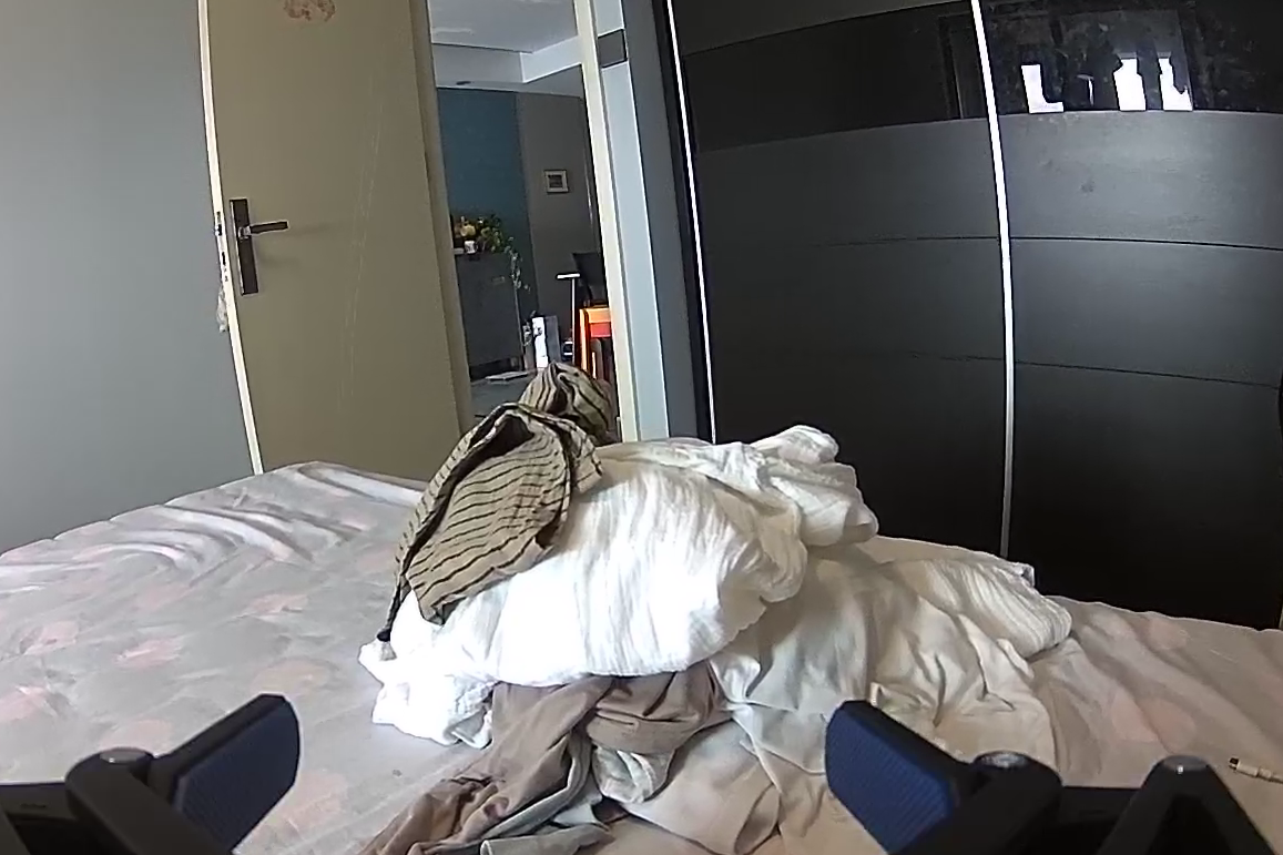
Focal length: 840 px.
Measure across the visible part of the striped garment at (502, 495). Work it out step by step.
Real size ≈ 19.8 cm
Endpoints: (420, 609), (589, 377)
Size in the image = √((589 - 420)² + (609 - 377)²) = 287 px
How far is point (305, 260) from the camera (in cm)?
207.2
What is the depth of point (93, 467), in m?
1.856
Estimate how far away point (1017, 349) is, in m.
1.384
